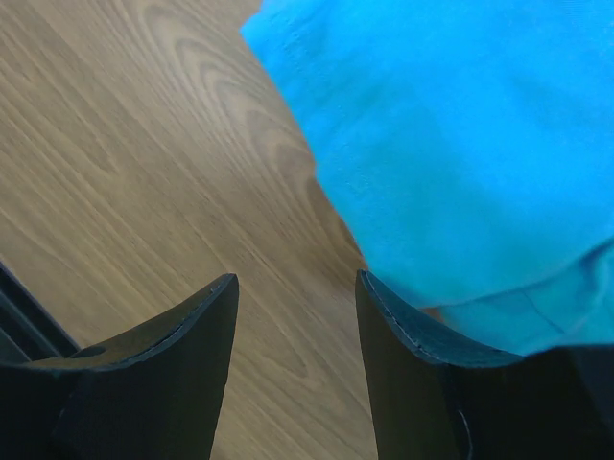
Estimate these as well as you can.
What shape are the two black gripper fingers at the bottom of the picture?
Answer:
Tapered, narrowing toward the tips
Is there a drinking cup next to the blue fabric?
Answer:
No, there is no cup in view.
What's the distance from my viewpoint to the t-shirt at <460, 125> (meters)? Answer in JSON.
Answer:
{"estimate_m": 0.140}
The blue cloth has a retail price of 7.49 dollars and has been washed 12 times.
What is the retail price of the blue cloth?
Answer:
7.49 dollars
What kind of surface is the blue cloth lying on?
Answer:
A brown wood-grain surface
